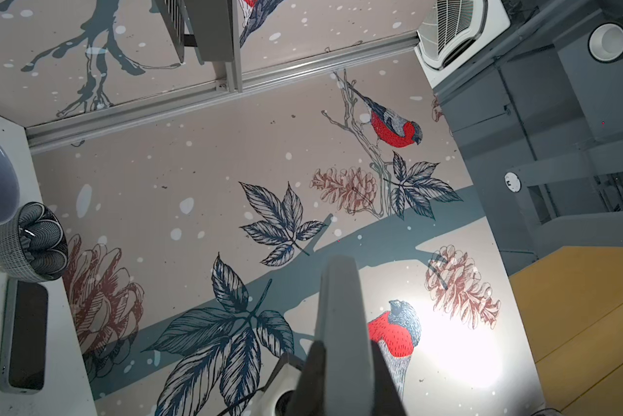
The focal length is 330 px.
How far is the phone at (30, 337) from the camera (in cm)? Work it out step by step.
Actual size ≈ 6.3 cm
Edge pixels: (2, 335), (46, 339)
Size in pixels = sqrt((46 - 2)^2 + (339 - 335)^2) = 44 px
Depth = focal length * actual size / size in pixels = 330 * 6.3 / 44 = 47.2 cm
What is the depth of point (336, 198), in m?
0.825
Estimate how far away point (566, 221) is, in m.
1.969
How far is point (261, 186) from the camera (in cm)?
79.1
